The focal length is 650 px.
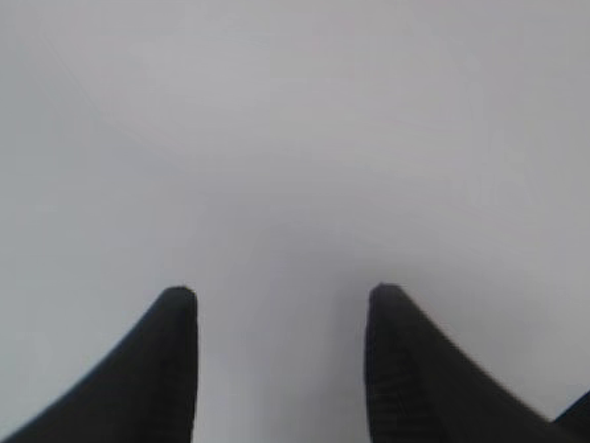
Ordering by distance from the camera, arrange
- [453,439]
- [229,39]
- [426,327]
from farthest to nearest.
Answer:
[229,39], [426,327], [453,439]

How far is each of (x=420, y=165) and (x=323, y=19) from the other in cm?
8.6

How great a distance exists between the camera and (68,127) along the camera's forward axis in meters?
0.317

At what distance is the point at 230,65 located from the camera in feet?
1.028

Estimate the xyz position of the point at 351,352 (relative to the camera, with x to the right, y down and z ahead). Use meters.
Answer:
(0.027, 0.064, 0.328)

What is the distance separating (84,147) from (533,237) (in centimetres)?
22.5

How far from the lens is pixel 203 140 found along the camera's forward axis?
0.317 meters

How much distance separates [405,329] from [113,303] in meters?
0.249

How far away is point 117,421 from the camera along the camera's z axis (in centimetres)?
7.7

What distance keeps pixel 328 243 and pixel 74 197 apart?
128 millimetres

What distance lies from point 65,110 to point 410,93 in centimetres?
17.1

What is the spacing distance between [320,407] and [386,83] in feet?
0.532

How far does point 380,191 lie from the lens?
32.0 cm

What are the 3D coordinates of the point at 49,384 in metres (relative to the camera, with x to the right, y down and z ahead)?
(-0.122, 0.080, 0.330)

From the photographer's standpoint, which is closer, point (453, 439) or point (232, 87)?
point (453, 439)

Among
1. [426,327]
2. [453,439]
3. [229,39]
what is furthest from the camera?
[229,39]

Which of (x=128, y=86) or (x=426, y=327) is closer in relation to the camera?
(x=426, y=327)

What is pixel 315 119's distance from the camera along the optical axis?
1.037ft

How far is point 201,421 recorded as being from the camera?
12.97 inches

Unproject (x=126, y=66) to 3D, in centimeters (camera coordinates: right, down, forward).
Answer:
(-8.3, -7.6, 31.4)

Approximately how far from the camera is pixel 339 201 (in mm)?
321

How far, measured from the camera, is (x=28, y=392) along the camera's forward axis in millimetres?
330

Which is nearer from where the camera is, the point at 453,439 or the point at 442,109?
the point at 453,439
